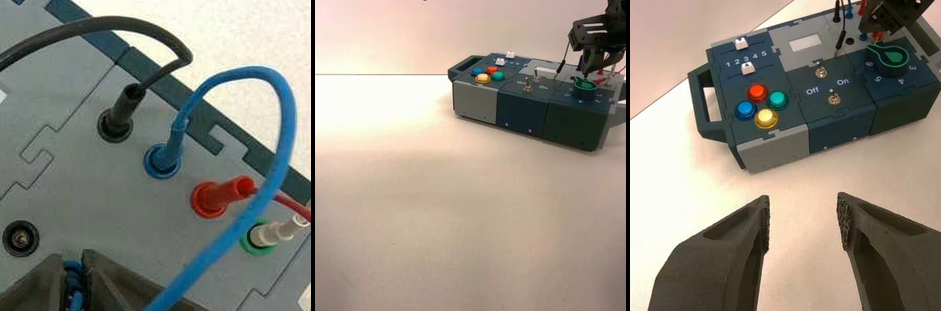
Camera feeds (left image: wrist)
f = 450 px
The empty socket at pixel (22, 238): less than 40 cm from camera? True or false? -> True.
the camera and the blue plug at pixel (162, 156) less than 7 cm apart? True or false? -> False.
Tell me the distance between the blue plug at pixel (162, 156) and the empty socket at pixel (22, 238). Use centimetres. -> 5.9
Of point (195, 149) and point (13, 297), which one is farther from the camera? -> point (195, 149)
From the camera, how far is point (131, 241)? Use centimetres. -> 16.7
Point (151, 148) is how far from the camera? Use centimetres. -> 17.4
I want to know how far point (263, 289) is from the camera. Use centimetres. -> 17.5
